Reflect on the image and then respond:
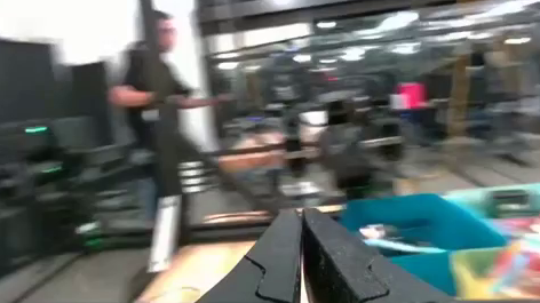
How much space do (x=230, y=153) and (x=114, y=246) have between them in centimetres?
110.9

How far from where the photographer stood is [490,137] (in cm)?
413.8

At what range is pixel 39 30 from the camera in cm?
351.0

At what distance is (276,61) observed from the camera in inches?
148.82

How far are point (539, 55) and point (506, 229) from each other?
447.7 centimetres

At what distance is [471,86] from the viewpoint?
4048mm

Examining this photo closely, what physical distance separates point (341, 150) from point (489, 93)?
4.265 m

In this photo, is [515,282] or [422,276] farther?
[422,276]

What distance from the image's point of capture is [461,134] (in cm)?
412.2

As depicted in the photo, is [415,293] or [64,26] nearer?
[415,293]

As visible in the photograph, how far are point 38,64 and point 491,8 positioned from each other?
14.637 ft

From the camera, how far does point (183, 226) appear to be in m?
0.756

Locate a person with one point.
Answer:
(136,73)

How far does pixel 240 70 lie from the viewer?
11.779ft

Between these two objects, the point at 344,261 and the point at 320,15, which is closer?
the point at 344,261

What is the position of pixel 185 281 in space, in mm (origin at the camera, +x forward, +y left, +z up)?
(605, 138, -215)

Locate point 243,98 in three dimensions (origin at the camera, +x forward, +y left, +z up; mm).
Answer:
(3626, 260, 506)

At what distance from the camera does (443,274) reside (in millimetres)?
462
